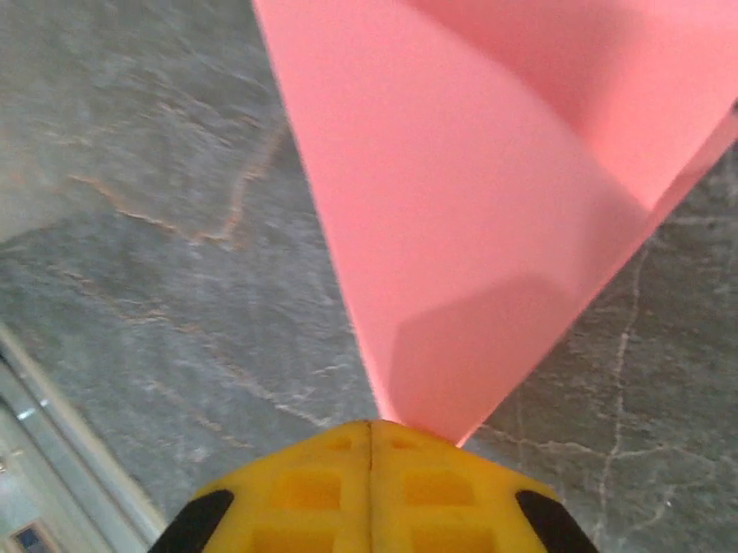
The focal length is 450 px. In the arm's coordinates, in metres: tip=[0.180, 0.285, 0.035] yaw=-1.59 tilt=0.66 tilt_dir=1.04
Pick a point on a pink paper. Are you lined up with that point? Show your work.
Pink paper: pixel (496, 149)
Spot straight below the gripper: (406, 417)
Offset right in the image ≈ 0.019 m
Offset up in the image ≈ 0.058 m
Image right, in the arm's axes = (cos(yaw), sin(yaw)) = (cos(-1.59), sin(-1.59)) = (-0.019, -1.000)
Image up, in the arm's axes = (-sin(yaw), cos(yaw)) = (1.000, -0.019)
Move = offset right × image right + offset up × image up = 0.019 × (-0.019, -1.000) + 0.058 × (1.000, -0.019) = (0.058, -0.020) m
New position = tip + move = (0.180, 0.285) + (0.058, -0.020) = (0.238, 0.265) m
Length of the move = √(0.058² + (-0.020)²) = 0.061 m
Lined up (within 0.02 m)? 0.061 ≥ 0.02, so no
